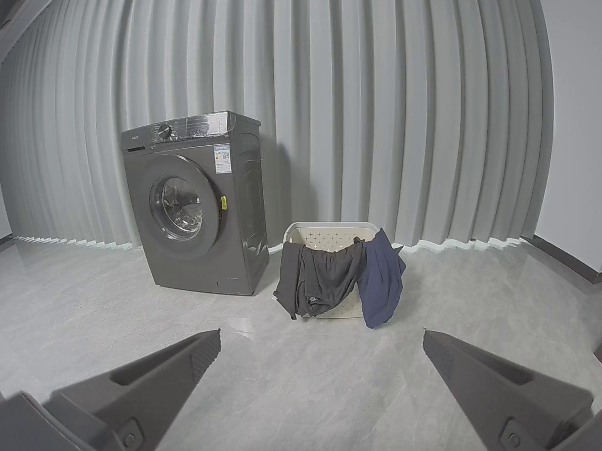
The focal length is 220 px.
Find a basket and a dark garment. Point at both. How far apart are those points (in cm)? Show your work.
Basket: at (320, 236), depth ≈ 103.4 cm
Dark garment: at (315, 278), depth ≈ 74.5 cm
Difference across the image ≈ 13.4 cm
Depth difference = 103.4 - 74.5 = 28.9 cm
Distance = √(difference across the image² + depth difference²) = √(13.4² + 28.9²) = 31.9 cm
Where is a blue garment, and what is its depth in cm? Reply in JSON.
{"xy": [379, 281], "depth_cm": 72.4}
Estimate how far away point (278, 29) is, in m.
1.070
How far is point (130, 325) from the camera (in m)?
0.762
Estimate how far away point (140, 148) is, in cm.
78.4
